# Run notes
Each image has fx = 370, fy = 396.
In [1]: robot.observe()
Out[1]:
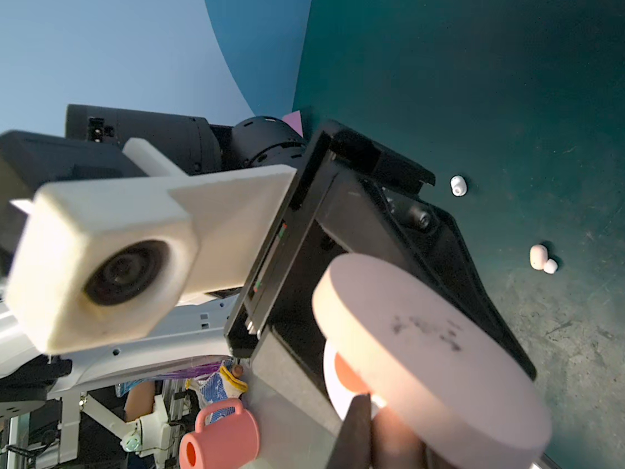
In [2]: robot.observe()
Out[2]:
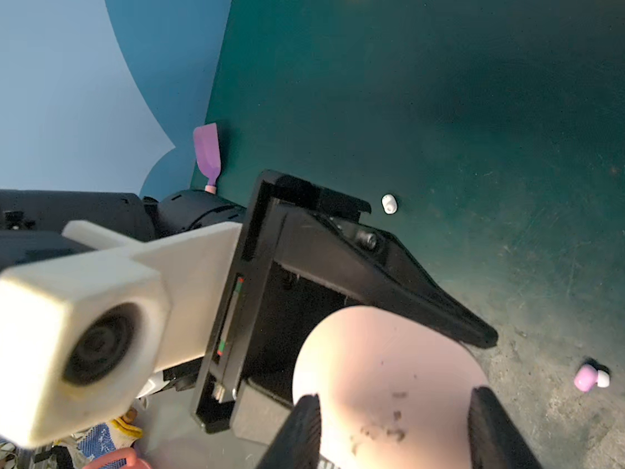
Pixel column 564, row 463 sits 31.0 centimeters from the camera.
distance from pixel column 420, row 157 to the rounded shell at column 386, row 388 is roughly 35.6 centimeters
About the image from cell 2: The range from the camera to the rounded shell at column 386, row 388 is 9.4 centimeters.
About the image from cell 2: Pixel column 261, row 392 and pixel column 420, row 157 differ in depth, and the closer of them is pixel column 261, row 392.
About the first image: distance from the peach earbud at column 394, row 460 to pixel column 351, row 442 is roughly 1.1 centimeters
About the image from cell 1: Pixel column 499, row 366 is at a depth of 8.0 centimeters.
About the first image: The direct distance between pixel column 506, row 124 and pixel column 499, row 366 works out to 33.8 centimeters.
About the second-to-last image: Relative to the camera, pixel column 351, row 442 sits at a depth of 7.9 centimeters.
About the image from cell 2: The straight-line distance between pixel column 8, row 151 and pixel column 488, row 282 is 69.0 centimeters.
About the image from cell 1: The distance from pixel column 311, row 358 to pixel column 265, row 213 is 5.3 centimeters.
